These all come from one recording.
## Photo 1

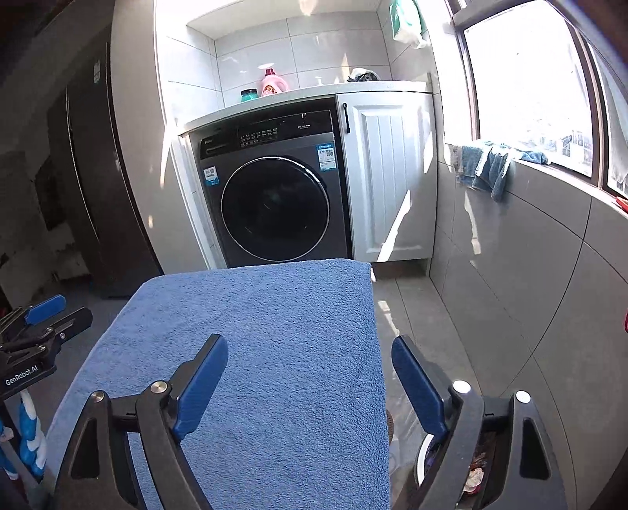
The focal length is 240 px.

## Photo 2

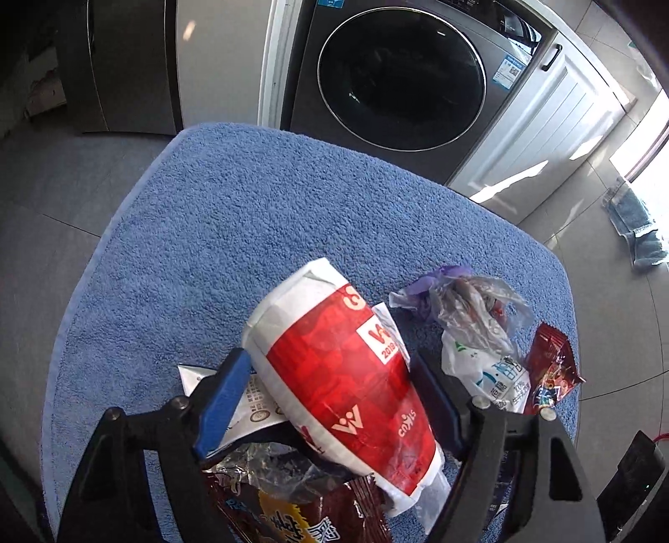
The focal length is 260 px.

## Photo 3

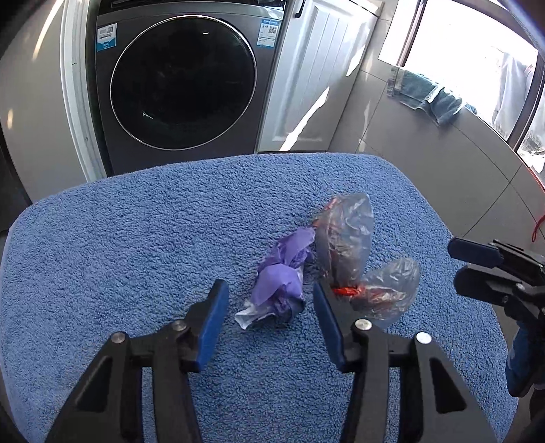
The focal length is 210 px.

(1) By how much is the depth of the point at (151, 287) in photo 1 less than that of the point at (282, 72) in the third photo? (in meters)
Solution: 0.104 meters.
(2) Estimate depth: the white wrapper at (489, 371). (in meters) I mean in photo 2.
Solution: About 0.142 meters.
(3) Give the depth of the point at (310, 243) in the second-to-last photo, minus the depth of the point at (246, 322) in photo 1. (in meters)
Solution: -0.194 meters.
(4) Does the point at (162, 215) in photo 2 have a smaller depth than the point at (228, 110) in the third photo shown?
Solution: Yes.
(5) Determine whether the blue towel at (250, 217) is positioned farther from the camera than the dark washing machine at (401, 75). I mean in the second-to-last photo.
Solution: No.
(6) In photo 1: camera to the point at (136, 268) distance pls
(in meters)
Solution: About 1.257 meters.
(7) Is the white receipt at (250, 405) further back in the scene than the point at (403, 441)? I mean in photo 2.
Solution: Yes.
